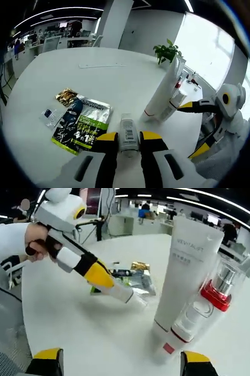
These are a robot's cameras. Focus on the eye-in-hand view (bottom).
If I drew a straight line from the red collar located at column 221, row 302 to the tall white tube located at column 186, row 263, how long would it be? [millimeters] about 56 mm
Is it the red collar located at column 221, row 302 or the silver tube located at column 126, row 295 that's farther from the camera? the silver tube
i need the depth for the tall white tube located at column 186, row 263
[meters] about 0.117 m
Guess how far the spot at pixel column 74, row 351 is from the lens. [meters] about 0.156 m
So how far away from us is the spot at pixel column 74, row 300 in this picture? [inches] about 9.9 in
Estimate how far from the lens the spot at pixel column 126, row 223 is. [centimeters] about 361.9 cm
